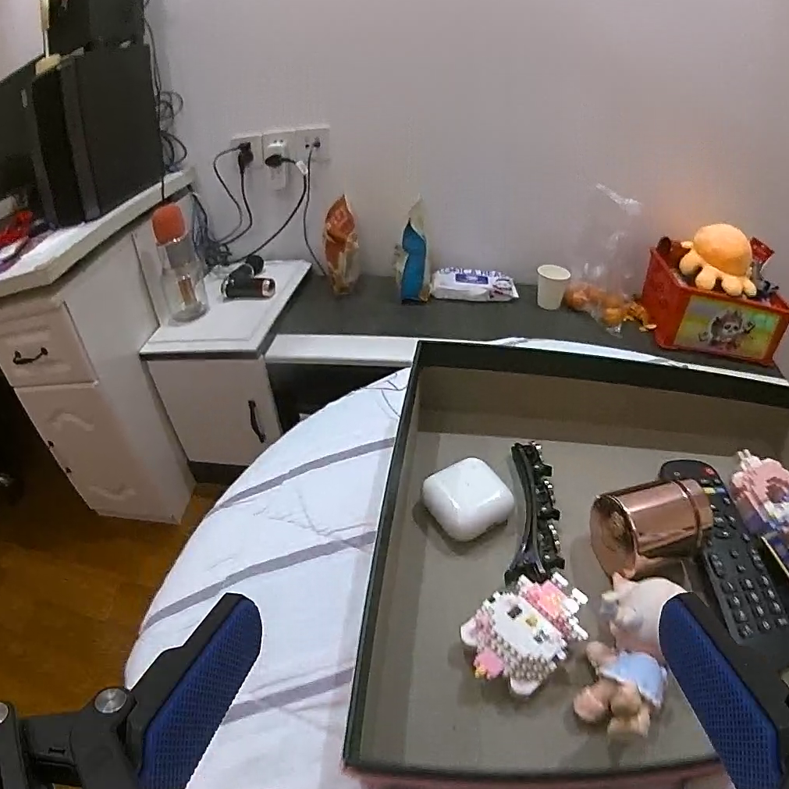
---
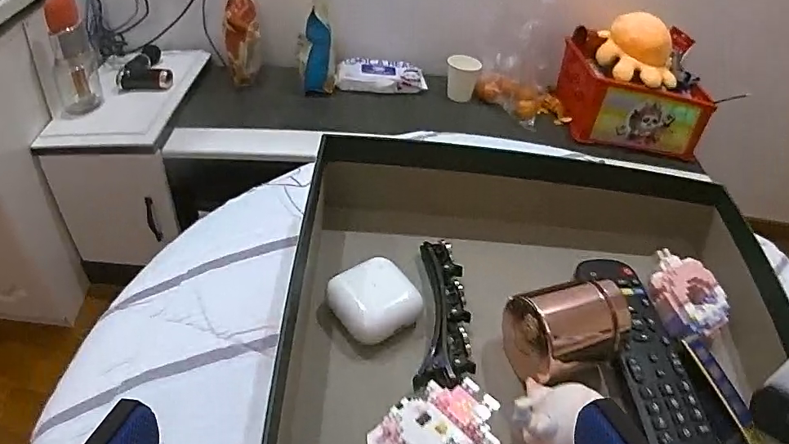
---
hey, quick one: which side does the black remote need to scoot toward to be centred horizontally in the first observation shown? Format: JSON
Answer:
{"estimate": "left"}
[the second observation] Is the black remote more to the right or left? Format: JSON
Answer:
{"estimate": "right"}
